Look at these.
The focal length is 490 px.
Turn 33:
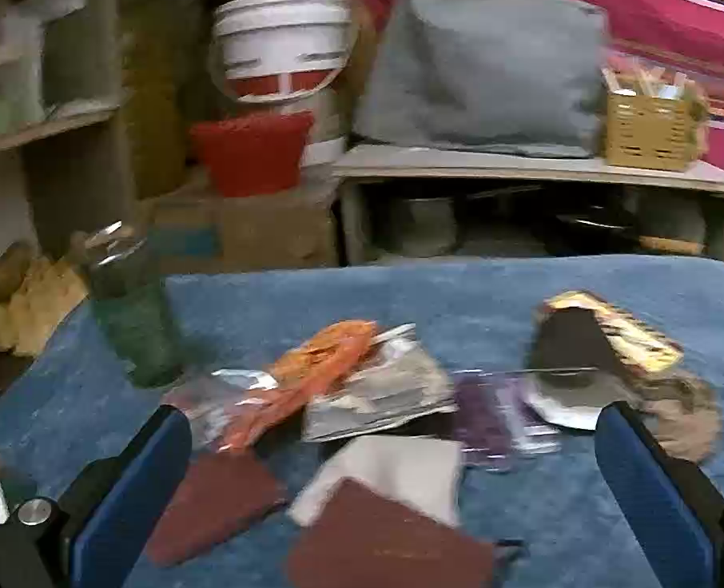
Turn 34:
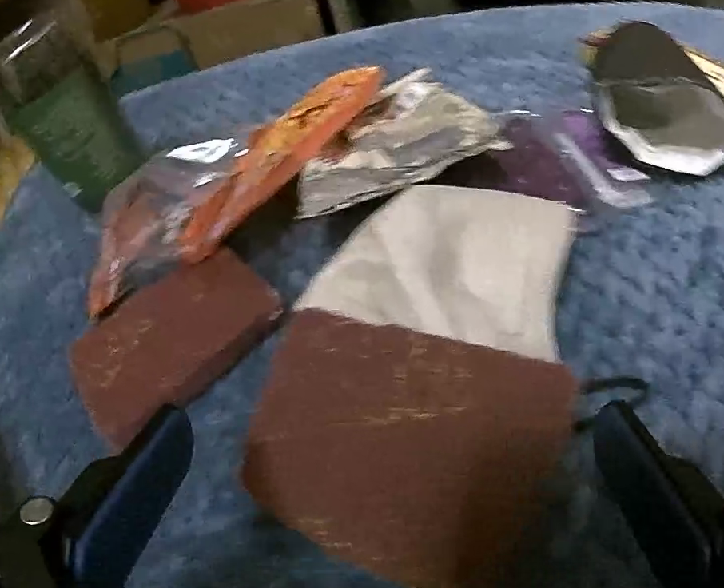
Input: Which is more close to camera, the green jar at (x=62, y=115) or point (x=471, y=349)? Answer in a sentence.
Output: That would be point (x=471, y=349).
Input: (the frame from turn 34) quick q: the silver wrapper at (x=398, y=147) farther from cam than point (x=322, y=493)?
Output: Yes.
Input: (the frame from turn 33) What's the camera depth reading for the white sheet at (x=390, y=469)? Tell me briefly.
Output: About 24.3 cm.
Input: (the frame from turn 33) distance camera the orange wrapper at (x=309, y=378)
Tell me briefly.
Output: Depth: 31.0 cm.
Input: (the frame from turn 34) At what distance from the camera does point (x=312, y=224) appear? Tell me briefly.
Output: About 21.7 cm.
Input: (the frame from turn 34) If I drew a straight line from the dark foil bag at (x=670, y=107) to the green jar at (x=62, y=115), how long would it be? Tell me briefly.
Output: Estimated: 27.9 cm.
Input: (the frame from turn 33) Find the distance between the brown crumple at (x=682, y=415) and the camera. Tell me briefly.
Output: Close to 22.7 cm.
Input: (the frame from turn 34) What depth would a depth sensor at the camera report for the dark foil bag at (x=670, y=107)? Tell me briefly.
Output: Roughly 16.5 cm.
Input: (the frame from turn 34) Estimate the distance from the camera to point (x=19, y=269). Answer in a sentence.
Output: I'd estimate 25.2 cm.
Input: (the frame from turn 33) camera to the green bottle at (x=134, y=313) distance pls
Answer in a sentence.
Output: That's 30.0 cm.
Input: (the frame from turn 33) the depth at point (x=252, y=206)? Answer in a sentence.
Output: The depth is 73.9 cm.
